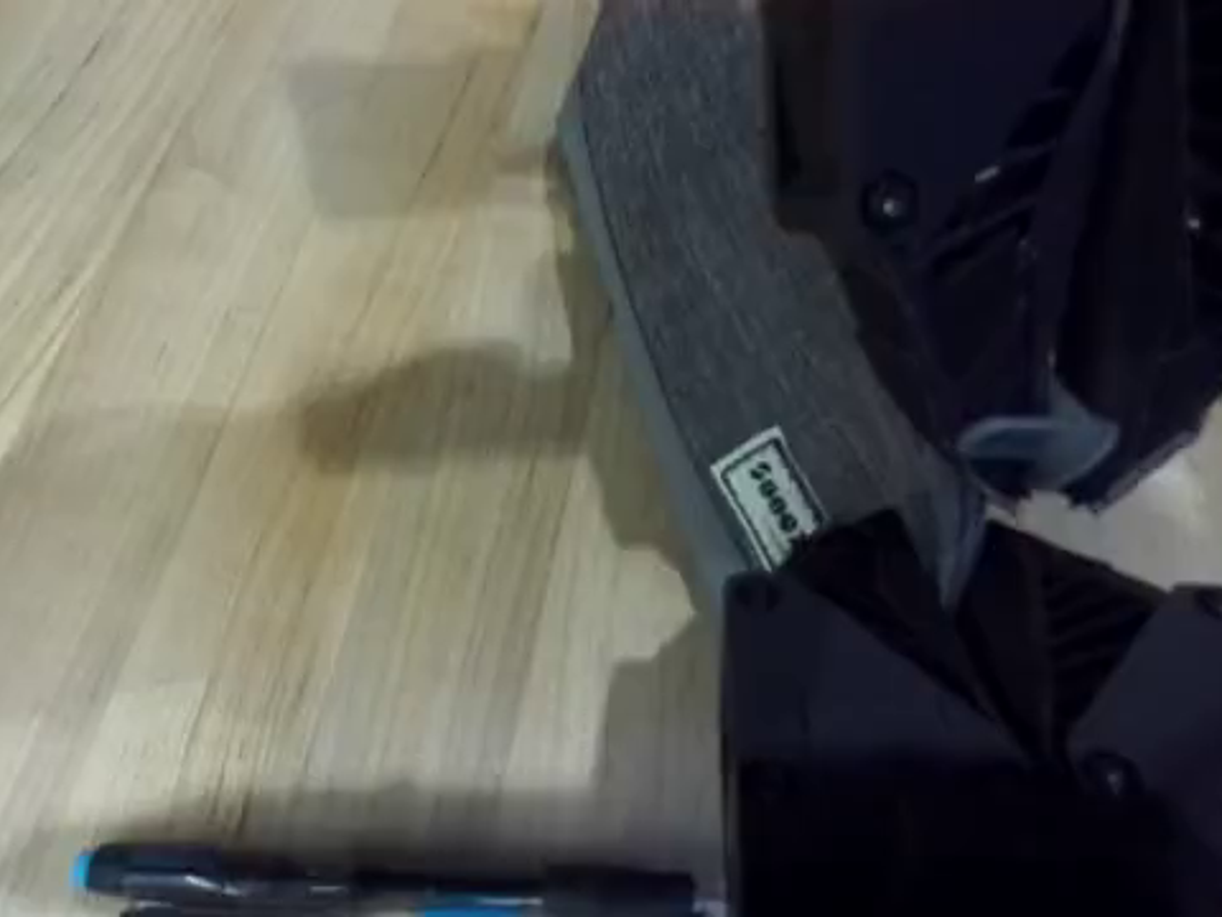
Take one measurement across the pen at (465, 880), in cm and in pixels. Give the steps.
True size ~ 12.8 cm
Edge pixels: (72, 880), (693, 880)
Size in the image = 693 - 72 = 621 px
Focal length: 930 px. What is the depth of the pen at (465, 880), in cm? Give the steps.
Distance from the camera = focal length * true size / size in the image = 930 * 12.8 / 621 = 19.2 cm
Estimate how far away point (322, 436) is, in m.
0.248
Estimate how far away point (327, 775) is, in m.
0.214
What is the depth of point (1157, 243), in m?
0.133
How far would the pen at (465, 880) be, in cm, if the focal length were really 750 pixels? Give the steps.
Distance from the camera = focal length * true size / size in the image = 750 * 12.8 / 621 = 15.5 cm
